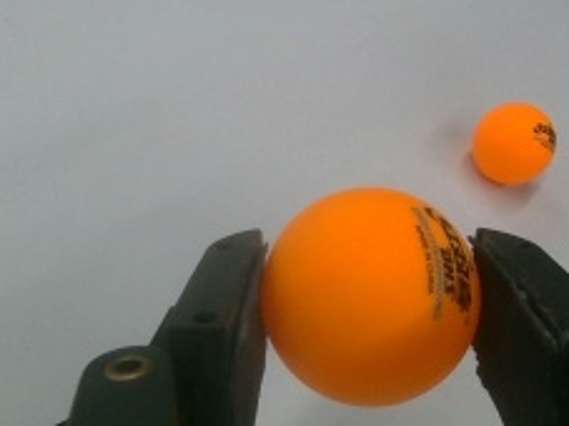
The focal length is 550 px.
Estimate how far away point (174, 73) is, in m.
0.267
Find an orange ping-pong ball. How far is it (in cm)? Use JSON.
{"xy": [369, 294], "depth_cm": 7.4}
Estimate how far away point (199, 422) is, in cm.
7.2
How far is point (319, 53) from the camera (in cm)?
30.6
